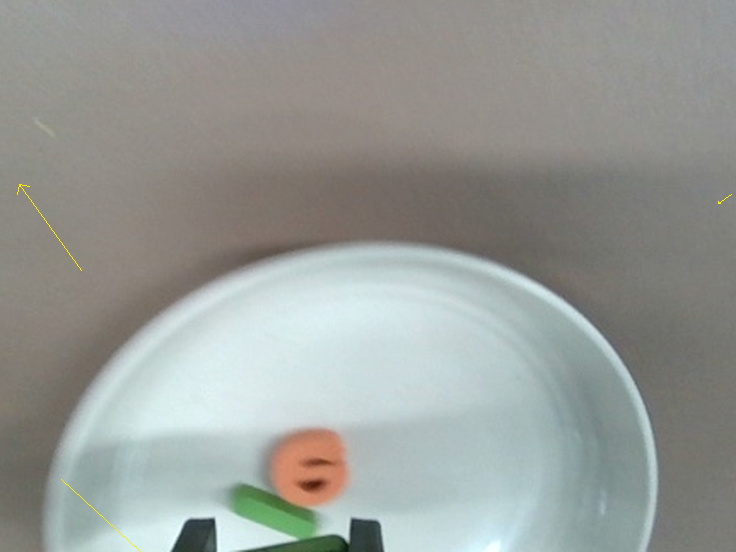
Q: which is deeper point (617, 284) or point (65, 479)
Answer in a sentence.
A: Point (617, 284) is further away.
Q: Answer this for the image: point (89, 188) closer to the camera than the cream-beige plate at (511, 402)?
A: Yes
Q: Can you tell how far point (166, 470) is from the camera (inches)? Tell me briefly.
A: Estimated at 8.4 inches.
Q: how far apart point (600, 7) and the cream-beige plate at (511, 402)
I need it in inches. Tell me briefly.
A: Close to 5.0 inches.
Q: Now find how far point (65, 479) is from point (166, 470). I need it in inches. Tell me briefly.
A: Estimated: 1.4 inches.
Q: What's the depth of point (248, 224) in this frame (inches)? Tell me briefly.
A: 8.0 inches, roughly.
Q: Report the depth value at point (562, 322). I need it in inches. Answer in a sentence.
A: It's about 8.0 inches away.
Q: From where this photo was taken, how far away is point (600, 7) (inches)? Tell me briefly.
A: Around 8.0 inches.
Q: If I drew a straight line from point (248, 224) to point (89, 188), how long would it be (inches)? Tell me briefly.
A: 1.9 inches or so.
